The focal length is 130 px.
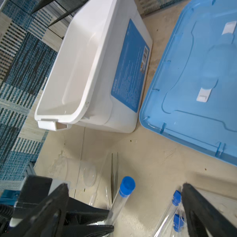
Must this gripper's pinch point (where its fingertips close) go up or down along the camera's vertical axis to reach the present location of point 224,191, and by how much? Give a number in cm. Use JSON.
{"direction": "down", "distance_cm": 5.4}

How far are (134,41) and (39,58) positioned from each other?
1.966 ft

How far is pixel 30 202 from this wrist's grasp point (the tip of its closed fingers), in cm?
9.9

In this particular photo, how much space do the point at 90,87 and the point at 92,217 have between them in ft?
0.621

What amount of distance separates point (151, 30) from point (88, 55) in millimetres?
223

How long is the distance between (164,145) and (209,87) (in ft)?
0.447

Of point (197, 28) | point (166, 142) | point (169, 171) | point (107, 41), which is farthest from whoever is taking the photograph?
point (197, 28)

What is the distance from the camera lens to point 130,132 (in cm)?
33.8

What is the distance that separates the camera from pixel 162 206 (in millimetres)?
245

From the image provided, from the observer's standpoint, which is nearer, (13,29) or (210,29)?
(210,29)

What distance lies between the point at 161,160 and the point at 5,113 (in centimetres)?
74.0

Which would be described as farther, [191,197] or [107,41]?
[107,41]

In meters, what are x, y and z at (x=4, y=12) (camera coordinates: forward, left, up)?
(0.594, 0.487, 0.425)

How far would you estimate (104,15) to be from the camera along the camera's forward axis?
1.239 ft

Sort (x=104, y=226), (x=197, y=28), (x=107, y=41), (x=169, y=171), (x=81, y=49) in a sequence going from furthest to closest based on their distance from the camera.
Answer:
(x=81, y=49)
(x=197, y=28)
(x=169, y=171)
(x=107, y=41)
(x=104, y=226)

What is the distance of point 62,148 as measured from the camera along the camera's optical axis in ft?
1.850

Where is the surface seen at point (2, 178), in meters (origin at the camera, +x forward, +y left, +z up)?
(0.704, 0.578, -0.281)

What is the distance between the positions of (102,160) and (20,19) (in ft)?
2.338

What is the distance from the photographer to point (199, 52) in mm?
280

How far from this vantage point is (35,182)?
0.144m

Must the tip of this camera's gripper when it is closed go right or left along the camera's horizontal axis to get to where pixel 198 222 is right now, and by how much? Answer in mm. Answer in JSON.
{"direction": "right", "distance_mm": 44}

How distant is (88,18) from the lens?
16.09 inches

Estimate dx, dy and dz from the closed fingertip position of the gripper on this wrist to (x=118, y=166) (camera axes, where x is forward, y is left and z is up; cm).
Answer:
(24.7, 0.3, -6.4)

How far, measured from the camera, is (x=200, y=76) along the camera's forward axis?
0.862ft

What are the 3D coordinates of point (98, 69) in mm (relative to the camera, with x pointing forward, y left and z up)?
(218, 33, 74)

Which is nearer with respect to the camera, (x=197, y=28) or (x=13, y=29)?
(x=197, y=28)

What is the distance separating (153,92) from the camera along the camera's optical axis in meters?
0.331
